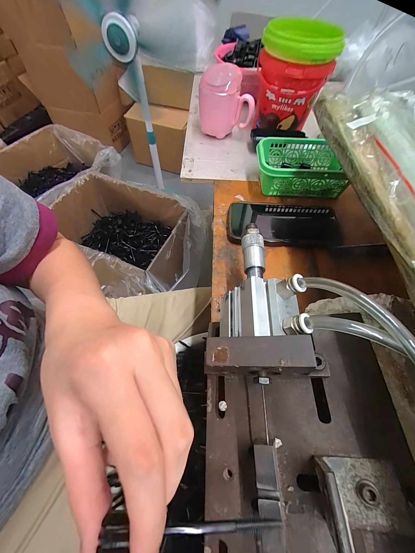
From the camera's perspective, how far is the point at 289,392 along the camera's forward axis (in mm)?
183

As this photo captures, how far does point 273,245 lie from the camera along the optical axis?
31.1 cm

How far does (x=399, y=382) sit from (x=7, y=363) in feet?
1.096

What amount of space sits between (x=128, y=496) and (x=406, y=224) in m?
0.219

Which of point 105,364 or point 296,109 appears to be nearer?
point 105,364

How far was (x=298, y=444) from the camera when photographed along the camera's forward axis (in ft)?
0.541

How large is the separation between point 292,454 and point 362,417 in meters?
0.061

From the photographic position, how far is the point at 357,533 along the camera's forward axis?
0.446 feet

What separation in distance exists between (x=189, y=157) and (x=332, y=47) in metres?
0.278

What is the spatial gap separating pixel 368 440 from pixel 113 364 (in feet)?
0.622

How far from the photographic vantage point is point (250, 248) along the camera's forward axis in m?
0.221

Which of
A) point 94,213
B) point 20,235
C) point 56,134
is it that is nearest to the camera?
point 20,235

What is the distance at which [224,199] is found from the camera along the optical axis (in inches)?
14.19

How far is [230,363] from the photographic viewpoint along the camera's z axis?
143mm

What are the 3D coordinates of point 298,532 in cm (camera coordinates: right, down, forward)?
(6.1, 17.3, 14.3)

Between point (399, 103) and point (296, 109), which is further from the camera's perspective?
point (296, 109)

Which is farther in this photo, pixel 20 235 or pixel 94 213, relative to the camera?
pixel 94 213

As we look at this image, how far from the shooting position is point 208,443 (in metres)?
0.182

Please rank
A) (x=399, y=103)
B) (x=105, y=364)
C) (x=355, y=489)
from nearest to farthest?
(x=105, y=364) → (x=355, y=489) → (x=399, y=103)

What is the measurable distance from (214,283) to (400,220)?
0.626ft

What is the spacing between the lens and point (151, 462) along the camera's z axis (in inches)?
3.33

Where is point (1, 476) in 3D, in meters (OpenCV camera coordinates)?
(-0.202, 0.196, 0.208)

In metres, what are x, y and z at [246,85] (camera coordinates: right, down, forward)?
(0.091, -0.440, 0.488)
